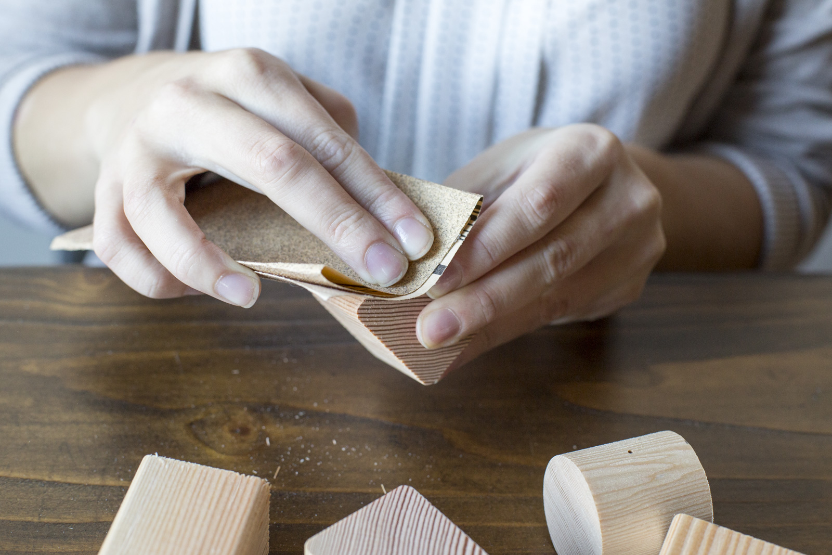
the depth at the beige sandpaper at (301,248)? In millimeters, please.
Around 303 mm.

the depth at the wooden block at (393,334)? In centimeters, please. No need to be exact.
Looks like 29 cm.

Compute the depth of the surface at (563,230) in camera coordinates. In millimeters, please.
Depth: 317 mm.

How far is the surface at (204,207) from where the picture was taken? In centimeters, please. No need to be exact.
Its depth is about 32 cm.

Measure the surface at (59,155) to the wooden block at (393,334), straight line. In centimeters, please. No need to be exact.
Around 26 cm.

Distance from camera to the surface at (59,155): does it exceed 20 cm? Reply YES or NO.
YES

